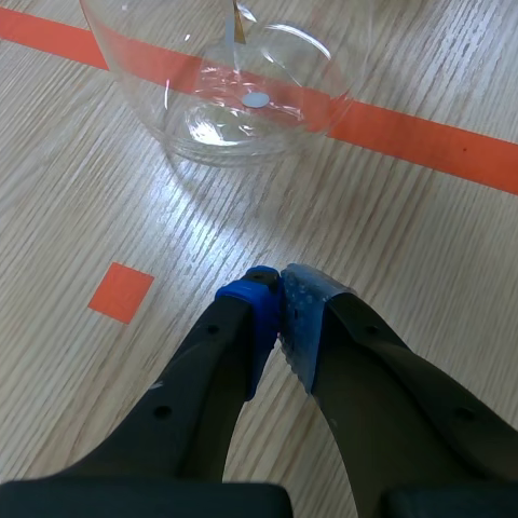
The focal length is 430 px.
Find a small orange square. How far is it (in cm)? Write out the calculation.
Pixel: (121, 291)
Endpoints: (109, 316), (132, 270)
Size in pixels = √((132 − 109)² + (316 − 270)²) = 51 px
Real size ≈ 1.9 cm
Distance from the camera = focal length × real size / size in pixels = 430 × 1.9 / 51 = 16.0 cm
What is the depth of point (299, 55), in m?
0.182
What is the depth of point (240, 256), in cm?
15.4
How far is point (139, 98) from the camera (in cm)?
19.2
